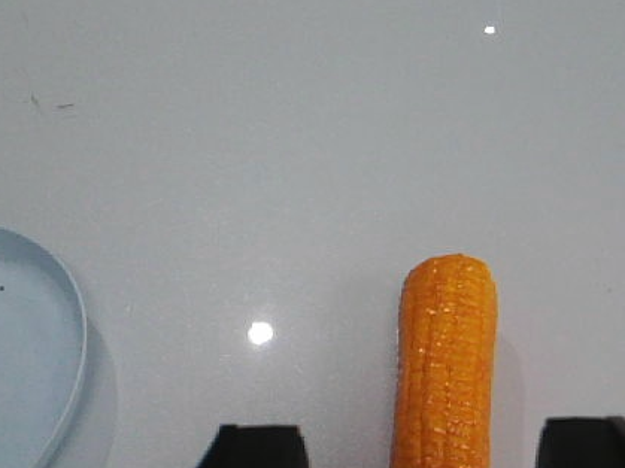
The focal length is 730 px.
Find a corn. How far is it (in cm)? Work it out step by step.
Pixel: (448, 301)
Edge pixels: (396, 414), (488, 418)
Size in pixels = sqrt((488 - 396)^2 + (418 - 414)^2) = 92 px
Real size ≈ 3.6 cm
Depth = focal length * real size / size in pixels = 730 * 3.6 / 92 = 28.6 cm
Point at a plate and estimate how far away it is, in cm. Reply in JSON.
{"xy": [8, 301], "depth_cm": 37.6}
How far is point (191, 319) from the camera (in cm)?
36.5
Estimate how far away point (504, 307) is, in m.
0.361
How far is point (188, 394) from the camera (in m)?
0.342
